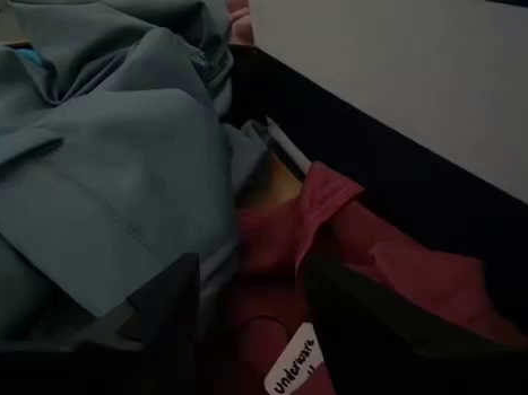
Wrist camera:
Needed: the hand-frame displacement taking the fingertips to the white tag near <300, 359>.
29 mm to the right, 77 mm down and 44 mm forward.

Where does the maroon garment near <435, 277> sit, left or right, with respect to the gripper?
Right.

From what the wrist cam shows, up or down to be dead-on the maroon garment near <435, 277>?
Down.

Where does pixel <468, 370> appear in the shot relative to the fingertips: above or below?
Below.

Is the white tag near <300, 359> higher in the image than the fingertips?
No.

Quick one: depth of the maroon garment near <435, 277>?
142 mm.

